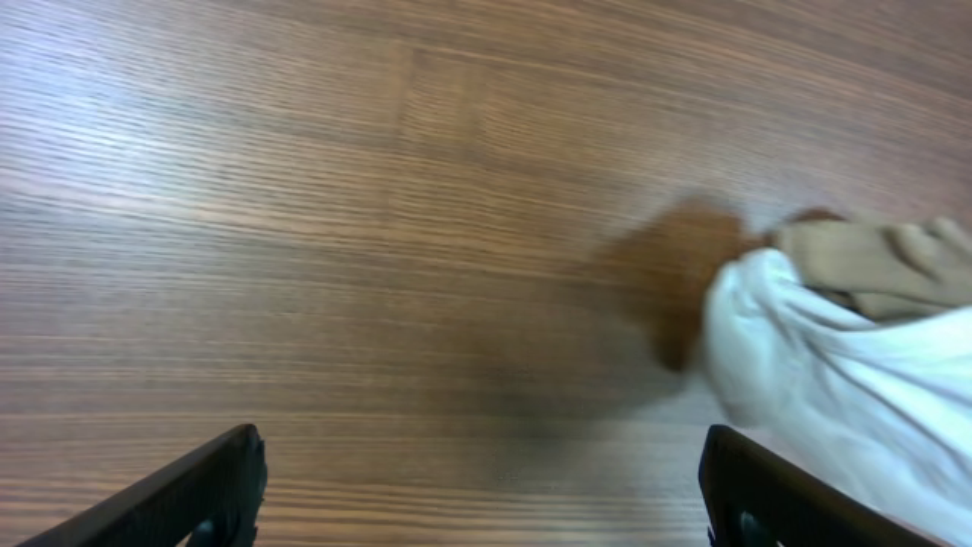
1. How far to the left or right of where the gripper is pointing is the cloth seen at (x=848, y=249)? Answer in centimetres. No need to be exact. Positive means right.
21
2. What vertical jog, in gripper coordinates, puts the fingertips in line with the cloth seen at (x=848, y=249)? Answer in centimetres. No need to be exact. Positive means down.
4
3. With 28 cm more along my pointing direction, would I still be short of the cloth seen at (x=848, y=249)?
no
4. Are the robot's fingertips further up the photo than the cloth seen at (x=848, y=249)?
no
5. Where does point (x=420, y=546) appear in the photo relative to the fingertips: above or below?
below
